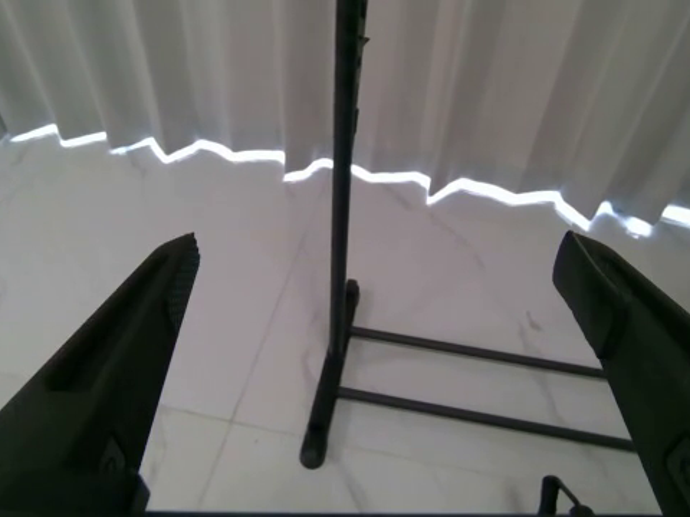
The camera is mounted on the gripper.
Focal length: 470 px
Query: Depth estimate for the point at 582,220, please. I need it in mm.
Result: 1272 millimeters
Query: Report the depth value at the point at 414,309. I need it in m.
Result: 1.016 meters
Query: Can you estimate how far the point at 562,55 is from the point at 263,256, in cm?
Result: 84.4 centimeters
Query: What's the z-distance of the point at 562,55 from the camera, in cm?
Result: 107.3 centimeters
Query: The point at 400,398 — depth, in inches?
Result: 33.4 inches
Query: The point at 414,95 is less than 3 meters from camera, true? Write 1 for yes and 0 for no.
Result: 1
